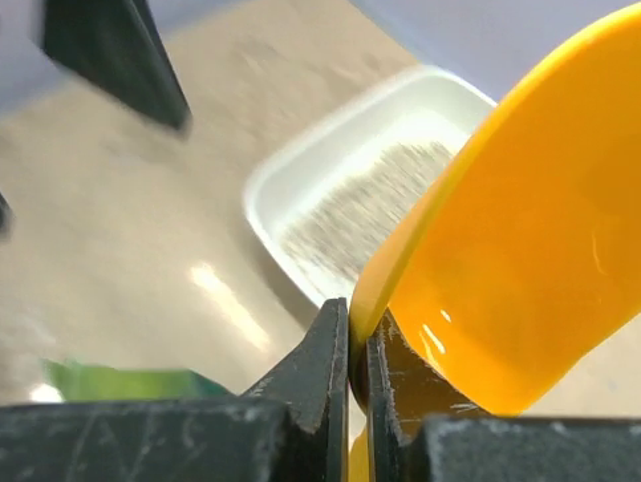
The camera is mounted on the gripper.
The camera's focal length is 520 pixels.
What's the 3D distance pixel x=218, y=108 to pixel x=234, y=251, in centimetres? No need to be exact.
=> 22
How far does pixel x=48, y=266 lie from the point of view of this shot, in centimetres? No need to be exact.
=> 62
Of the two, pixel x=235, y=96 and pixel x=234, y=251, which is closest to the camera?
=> pixel x=234, y=251
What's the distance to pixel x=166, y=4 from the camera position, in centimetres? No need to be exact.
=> 80
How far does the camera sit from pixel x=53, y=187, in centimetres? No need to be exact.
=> 67
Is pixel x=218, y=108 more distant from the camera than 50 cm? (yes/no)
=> Yes.
